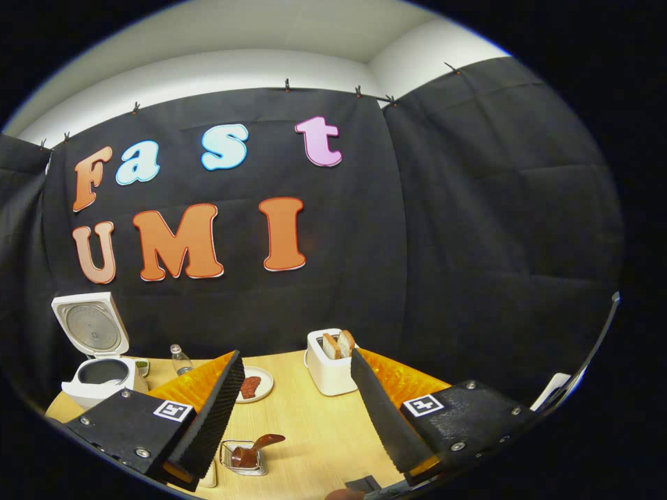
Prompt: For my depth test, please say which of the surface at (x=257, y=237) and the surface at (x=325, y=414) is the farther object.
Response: The surface at (x=257, y=237).

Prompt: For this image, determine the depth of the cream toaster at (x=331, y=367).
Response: 488 mm.

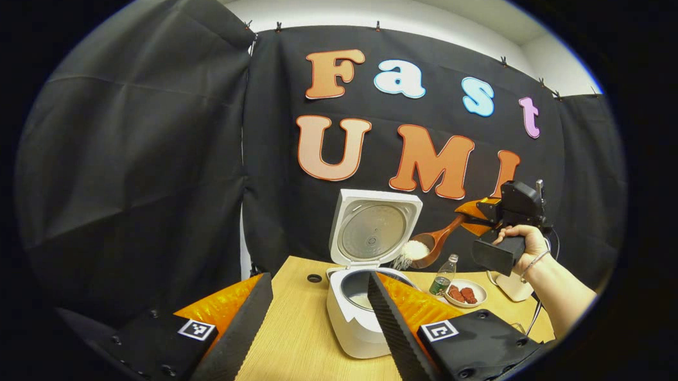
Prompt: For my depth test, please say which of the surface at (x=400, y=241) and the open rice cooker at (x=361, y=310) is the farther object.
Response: The surface at (x=400, y=241).

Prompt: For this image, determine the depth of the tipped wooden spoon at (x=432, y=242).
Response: 367 mm.

